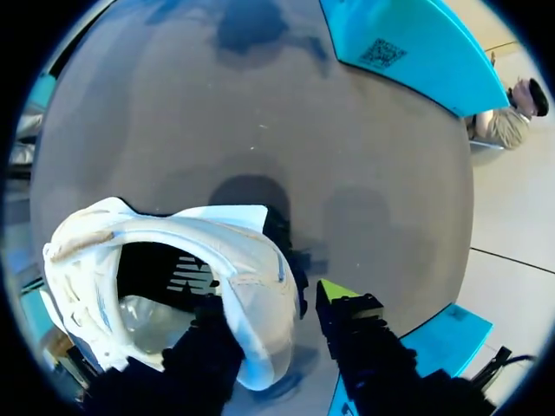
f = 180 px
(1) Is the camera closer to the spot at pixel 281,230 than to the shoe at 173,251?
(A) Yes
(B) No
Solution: (B) No
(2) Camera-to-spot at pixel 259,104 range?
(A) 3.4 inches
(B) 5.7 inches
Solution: (B) 5.7 inches
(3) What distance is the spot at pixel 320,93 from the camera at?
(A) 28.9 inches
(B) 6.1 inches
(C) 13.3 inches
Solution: (B) 6.1 inches
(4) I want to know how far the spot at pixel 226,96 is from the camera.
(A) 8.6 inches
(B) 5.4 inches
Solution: (B) 5.4 inches
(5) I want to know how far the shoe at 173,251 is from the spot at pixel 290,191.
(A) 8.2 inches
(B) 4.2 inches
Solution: (B) 4.2 inches
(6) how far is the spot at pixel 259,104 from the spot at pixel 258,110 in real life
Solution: 0.3 inches
